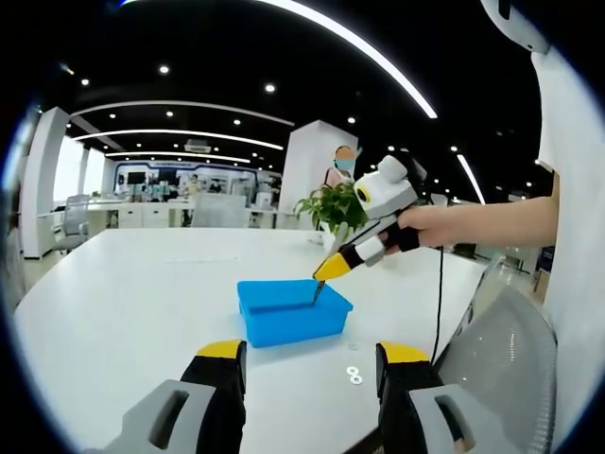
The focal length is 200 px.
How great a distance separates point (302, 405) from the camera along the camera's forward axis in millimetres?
166

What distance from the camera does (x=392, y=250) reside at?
27.9cm

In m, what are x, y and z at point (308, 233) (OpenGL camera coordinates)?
(-0.032, 0.087, -1.323)

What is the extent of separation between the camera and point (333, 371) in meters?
0.23

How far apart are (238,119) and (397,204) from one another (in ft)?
13.93

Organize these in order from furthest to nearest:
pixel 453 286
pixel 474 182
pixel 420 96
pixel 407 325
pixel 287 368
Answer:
pixel 474 182 > pixel 420 96 > pixel 453 286 > pixel 407 325 > pixel 287 368

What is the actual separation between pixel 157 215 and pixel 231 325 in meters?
2.53

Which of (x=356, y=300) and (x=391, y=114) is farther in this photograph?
(x=391, y=114)

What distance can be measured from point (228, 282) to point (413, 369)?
1.465 ft

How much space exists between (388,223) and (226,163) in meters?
5.10

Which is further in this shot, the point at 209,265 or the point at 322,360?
the point at 209,265

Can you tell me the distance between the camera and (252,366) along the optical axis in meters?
0.21

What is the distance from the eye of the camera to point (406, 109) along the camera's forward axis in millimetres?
2160

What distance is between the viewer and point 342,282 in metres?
0.56

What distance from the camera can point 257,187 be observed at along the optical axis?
4.58 m

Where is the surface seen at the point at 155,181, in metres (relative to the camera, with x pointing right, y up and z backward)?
(-3.947, 1.630, -3.638)

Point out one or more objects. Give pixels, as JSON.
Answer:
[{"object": "container", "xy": [288, 310]}]

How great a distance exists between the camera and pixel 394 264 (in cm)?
83.8
